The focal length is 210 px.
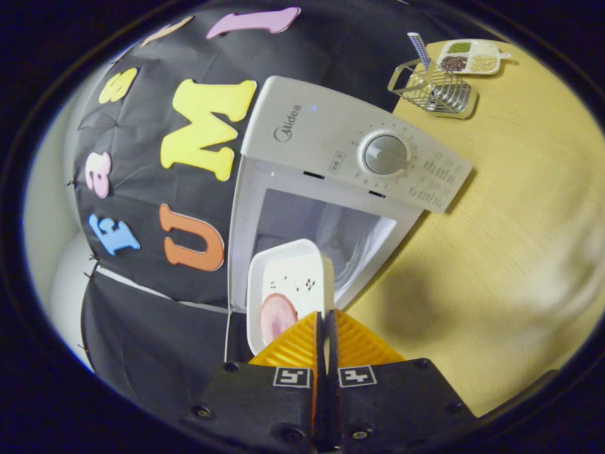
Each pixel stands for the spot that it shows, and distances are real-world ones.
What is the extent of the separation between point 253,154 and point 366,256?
228 millimetres

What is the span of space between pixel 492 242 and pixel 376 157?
158 mm

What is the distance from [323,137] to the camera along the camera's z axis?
14.3cm

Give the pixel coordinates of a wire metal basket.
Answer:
[433,88]

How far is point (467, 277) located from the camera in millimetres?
159

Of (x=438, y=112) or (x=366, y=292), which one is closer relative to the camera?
(x=438, y=112)

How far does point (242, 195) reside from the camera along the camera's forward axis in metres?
0.20

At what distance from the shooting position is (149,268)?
31.96 inches

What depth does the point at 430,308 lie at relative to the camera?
19.5 cm

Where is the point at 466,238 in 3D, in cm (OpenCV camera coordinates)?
(18.6, 1.3, 17.4)

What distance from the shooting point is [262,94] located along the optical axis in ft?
0.39

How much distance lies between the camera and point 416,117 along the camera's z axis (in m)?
0.29

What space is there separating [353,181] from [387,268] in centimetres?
20.0

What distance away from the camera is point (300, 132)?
0.458 ft

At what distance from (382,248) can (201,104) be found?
674 mm

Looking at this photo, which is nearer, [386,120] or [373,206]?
[386,120]

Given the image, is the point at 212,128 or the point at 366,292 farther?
the point at 212,128

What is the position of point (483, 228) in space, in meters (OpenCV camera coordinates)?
(0.194, 0.000, 0.153)
